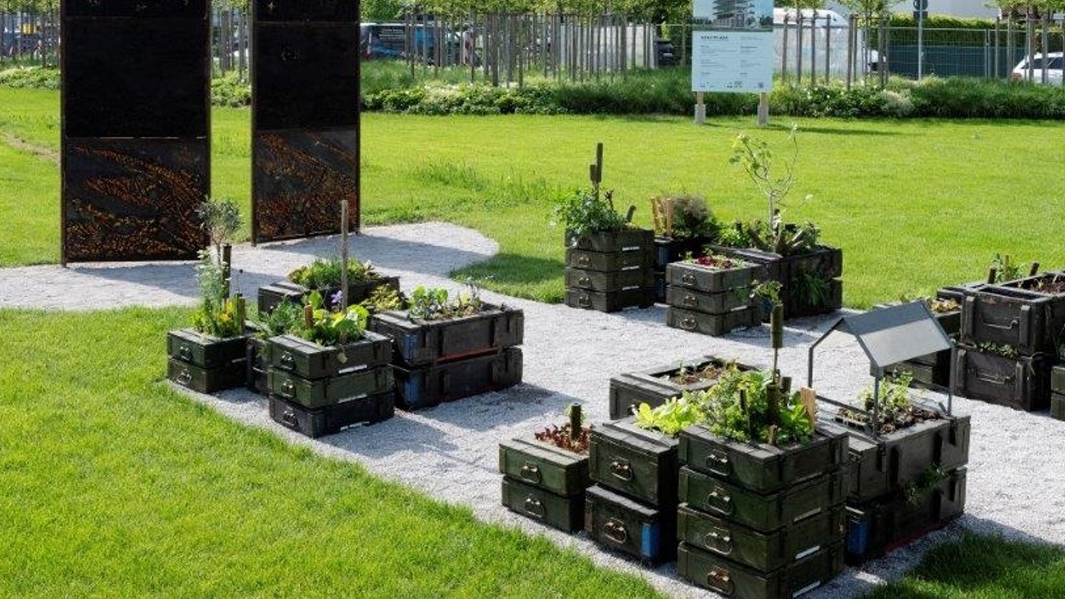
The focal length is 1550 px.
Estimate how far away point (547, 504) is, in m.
7.621
